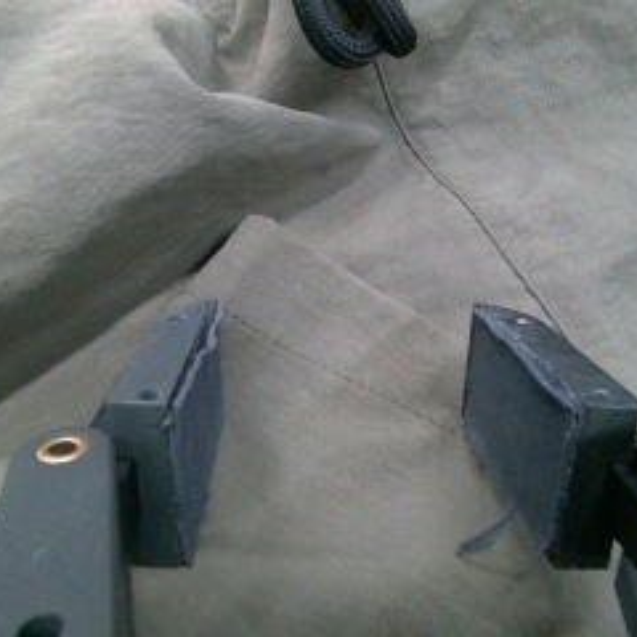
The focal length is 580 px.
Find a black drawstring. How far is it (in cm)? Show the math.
Position in the image: (383, 33)
Opposite edges: (306, 34), (415, 34)
Size in pixels = 415 - 306 = 109 px
Actual size ~ 2.2 cm
Distance from the camera = focal length * actual size / size in pixels = 580 * 2.2 / 109 = 11.7 cm
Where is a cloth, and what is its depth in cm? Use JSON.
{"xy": [3, 157], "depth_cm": 9.8}
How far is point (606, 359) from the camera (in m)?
0.112
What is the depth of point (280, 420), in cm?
9.5
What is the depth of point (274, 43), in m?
0.124
